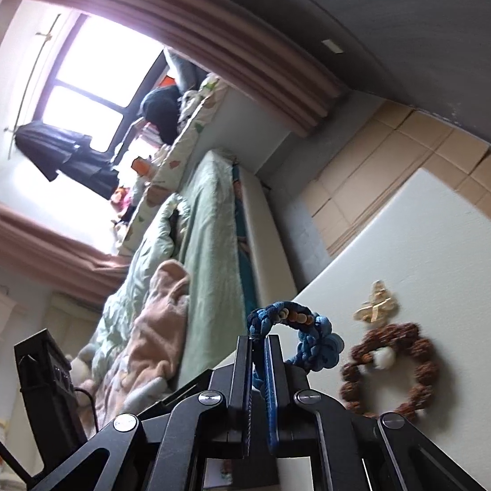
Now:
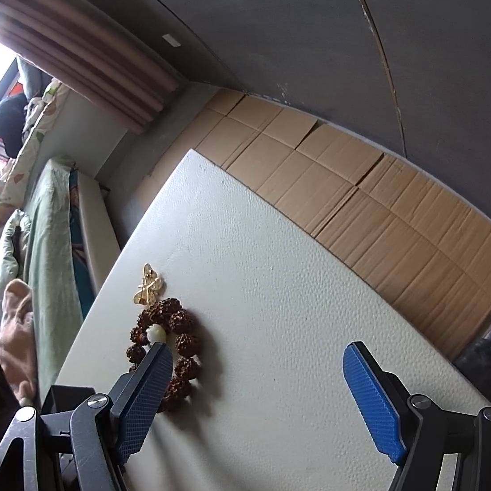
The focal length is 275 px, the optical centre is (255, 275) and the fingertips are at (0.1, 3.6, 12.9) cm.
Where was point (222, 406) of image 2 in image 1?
[448, 440]
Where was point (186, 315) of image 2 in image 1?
[429, 343]
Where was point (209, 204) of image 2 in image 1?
[455, 233]
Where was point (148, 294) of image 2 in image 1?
[376, 313]
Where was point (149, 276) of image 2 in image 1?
[380, 294]
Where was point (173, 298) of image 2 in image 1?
[414, 324]
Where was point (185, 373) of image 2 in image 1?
[423, 402]
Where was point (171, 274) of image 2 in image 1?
[406, 297]
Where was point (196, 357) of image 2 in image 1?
[428, 387]
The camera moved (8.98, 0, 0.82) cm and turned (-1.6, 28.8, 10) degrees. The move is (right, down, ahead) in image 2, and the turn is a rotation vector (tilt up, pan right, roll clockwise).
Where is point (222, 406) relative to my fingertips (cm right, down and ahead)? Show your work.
In image 1: (448, 440)
Lens distortion: too large to triangulate
Depth ≈ 17.6 cm
Right of the camera ≈ -2.3 cm
Down from the camera ≈ 9.2 cm
Offset = (right, down, depth) - fingertips = (-2.3, 9.2, 17.6) - (0.1, 3.6, 12.9) = (-2.4, 5.6, 4.7) cm
If I closed now, would that point be between the fingertips? no
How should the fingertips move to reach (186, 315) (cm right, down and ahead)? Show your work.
In image 1: (429, 343)
Lens distortion: too large to triangulate
Depth ≈ 19.9 cm
Right of the camera ≈ -5.1 cm
Down from the camera ≈ 3.0 cm
Offset = (right, down, depth) - fingertips = (-5.1, 3.0, 19.9) - (0.1, 3.6, 12.9) = (-5.2, -0.6, 7.0) cm
If I closed now, would that point be between the fingertips? no
